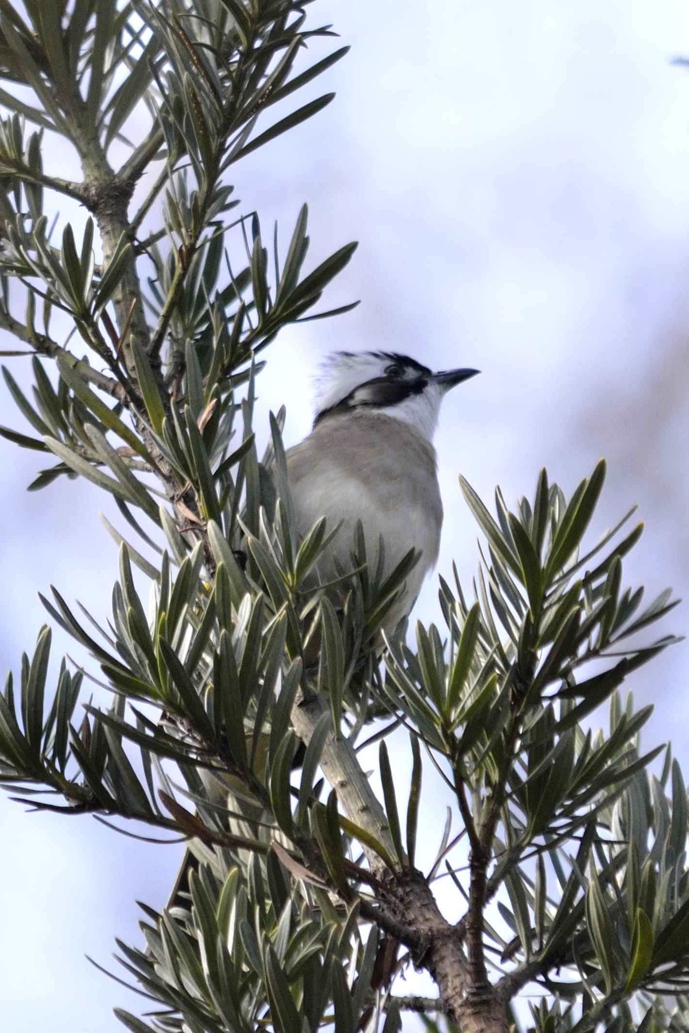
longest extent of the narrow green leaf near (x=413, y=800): 4 cm
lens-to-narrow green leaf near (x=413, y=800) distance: 44 cm
